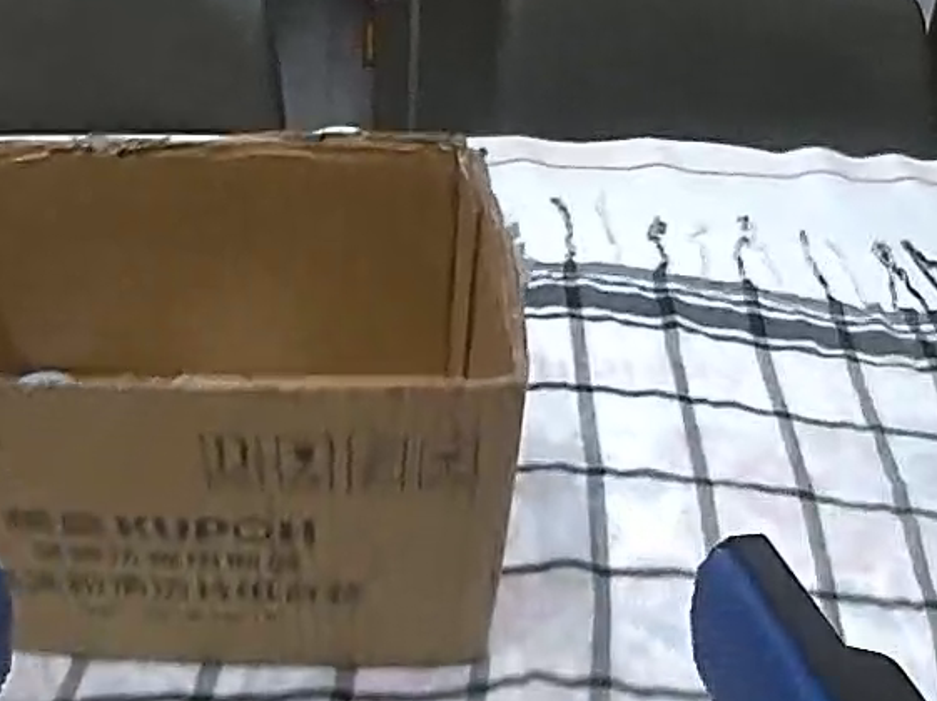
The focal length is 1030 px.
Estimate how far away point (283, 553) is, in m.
0.329
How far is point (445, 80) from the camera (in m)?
1.858
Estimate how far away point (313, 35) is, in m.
2.766
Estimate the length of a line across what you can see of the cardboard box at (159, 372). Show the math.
Physical size ≈ 20.4 cm
Opposite edges: (152, 660), (166, 141)
Size in pixels = sqrt((166 - 152)^2 + (660 - 141)^2) = 519 px
